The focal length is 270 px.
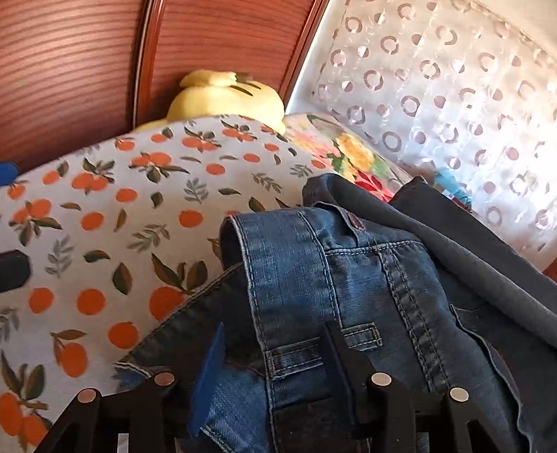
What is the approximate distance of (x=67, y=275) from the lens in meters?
0.158

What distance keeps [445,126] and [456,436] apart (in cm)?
203.4

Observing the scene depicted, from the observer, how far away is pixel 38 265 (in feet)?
0.494

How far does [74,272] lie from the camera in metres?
0.162

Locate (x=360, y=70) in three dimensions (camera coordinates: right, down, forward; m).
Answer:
(0.575, -1.113, 1.621)

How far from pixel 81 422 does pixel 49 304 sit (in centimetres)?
14.0

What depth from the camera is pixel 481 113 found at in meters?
1.374

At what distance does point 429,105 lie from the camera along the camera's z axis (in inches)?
60.20

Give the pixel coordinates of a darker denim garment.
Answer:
(507, 267)

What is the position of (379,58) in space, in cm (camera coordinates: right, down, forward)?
(68.7, -117.5, 151.3)

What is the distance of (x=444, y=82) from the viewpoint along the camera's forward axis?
139.8 cm

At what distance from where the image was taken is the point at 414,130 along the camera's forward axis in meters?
1.663

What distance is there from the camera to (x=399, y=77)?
1.521 metres
